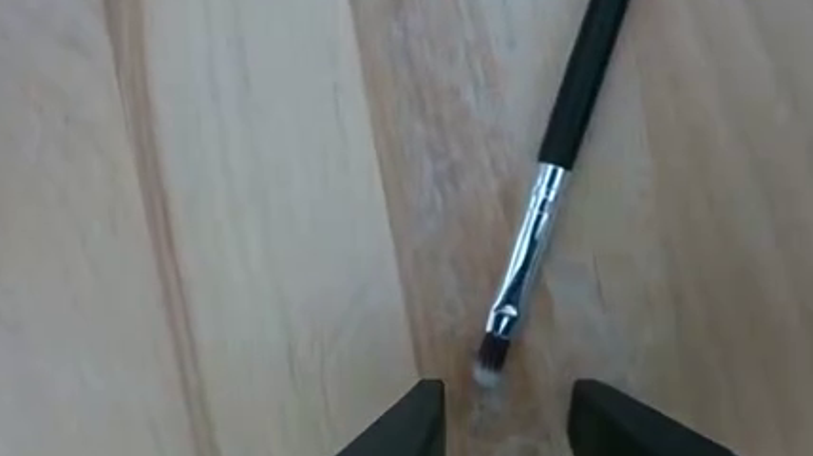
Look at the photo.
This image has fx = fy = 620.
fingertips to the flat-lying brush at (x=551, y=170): 41 mm
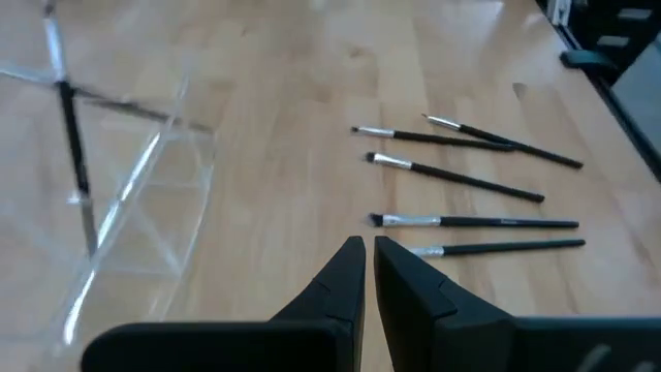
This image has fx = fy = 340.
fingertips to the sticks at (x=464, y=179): 190 mm
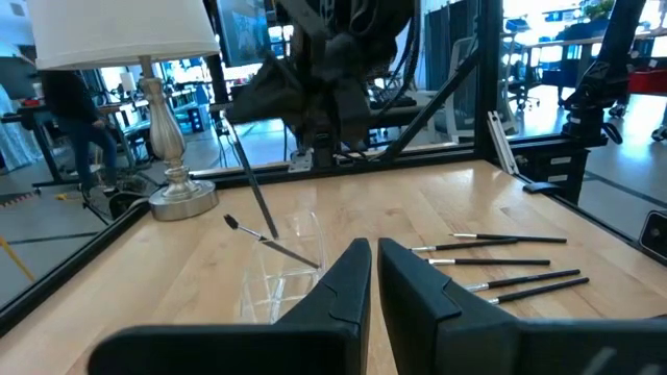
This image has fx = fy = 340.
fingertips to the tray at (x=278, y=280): 331 mm
